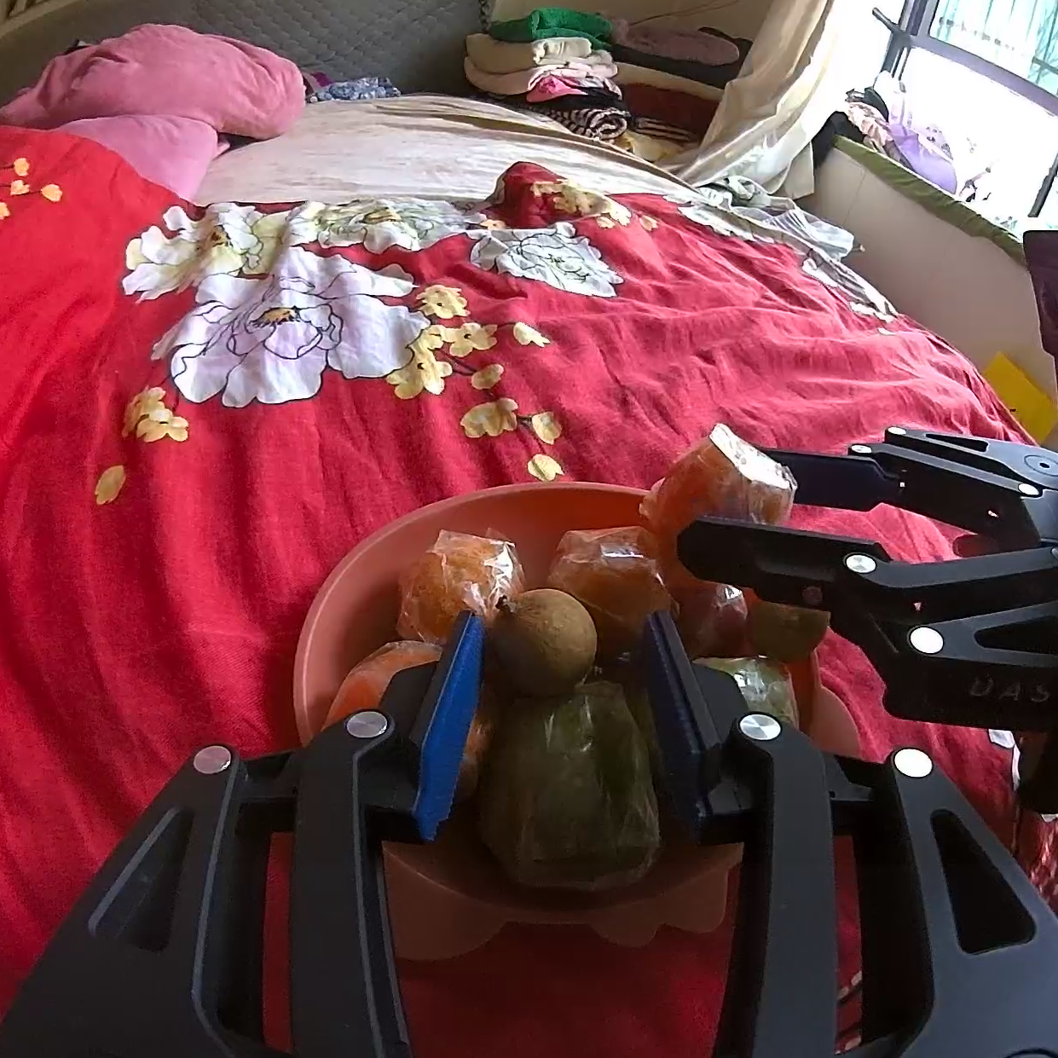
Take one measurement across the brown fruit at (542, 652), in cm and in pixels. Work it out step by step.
Real size ≈ 2.7 cm
Edges: (542, 588), (542, 697)
Size in the image = 697 − 588 = 109 px
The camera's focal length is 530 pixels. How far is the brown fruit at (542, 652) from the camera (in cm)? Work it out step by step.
Depth = focal length × real size ÷ size in the image = 530 × 2.7 ÷ 109 = 13.1 cm
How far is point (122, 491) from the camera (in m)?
0.141
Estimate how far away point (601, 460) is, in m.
0.212
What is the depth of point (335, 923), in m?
0.041
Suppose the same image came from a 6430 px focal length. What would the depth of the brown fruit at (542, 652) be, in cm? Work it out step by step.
Depth = focal length × real size ÷ size in the image = 6430 × 2.7 ÷ 109 = 159.3 cm
